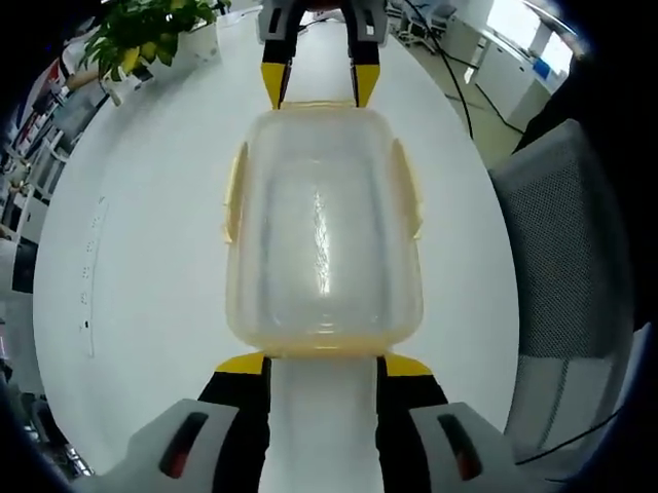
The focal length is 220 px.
is point column 396, row 365 closer than 20 cm to the camera
(A) Yes (B) No
Answer: (A)
is point column 340, row 380 closer than 25 cm to the camera
(A) No (B) Yes
Answer: (B)
is point column 343, row 431 closer than 6.2 cm to the camera
(A) No (B) Yes
Answer: (A)
is point column 495, row 341 closer than 27 cm to the camera
(A) No (B) Yes
Answer: (B)
is point column 338, row 179 closer than 10 cm to the camera
(A) Yes (B) No
Answer: (B)
is point column 214, row 329 closer than 30 cm to the camera
(A) Yes (B) No
Answer: (A)
